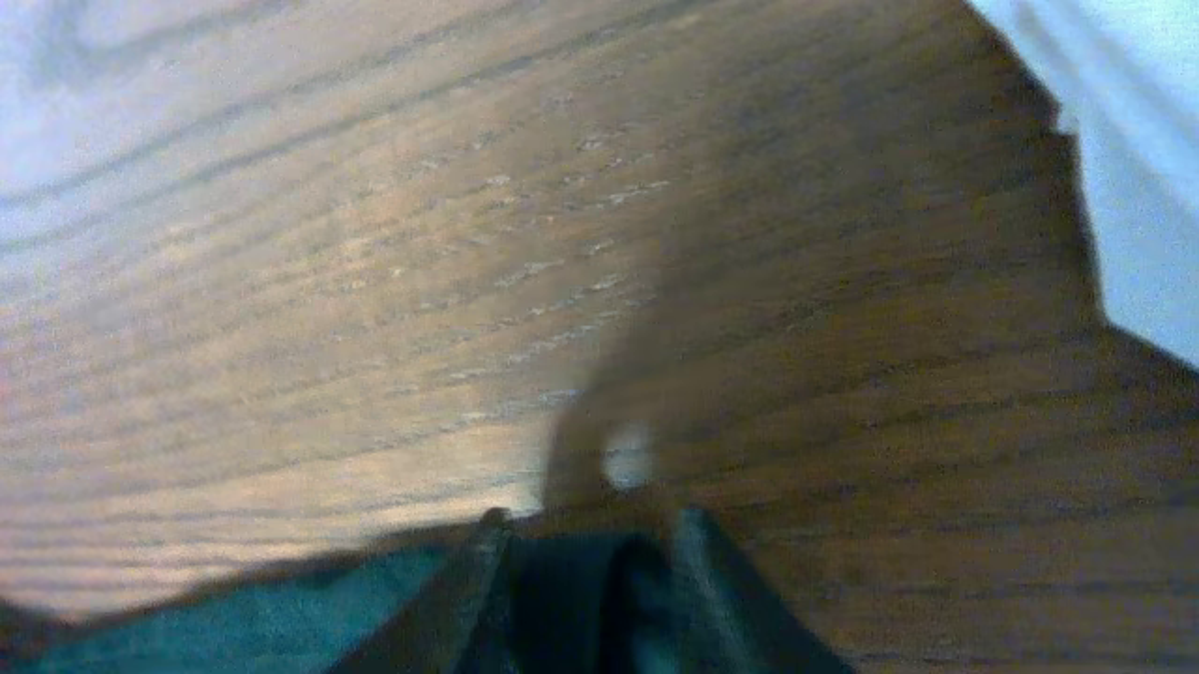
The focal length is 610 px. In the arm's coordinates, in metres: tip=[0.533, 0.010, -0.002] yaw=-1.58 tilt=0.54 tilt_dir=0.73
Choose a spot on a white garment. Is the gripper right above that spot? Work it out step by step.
White garment: pixel (1110, 49)
Spot straight below the gripper: (599, 550)
Offset right in the image ≈ 0.059 m
Offset up in the image ≈ 0.065 m
Image right, in the arm's axes = (cos(yaw), sin(yaw)) = (cos(-1.58), sin(-1.58)) = (-0.009, -1.000)
Image up, in the arm's axes = (-sin(yaw), cos(yaw)) = (1.000, -0.009)
Move = offset right × image right + offset up × image up = 0.059 × (-0.009, -1.000) + 0.065 × (1.000, -0.009) = (0.064, -0.060) m
Goal = tip + move = (0.533, 0.010) + (0.064, -0.060) = (0.597, -0.050) m
Length of the move = √(0.064² + (-0.060)²) = 0.088 m
Lined up (within 0.02 m)? 0.088 ≥ 0.02, so no
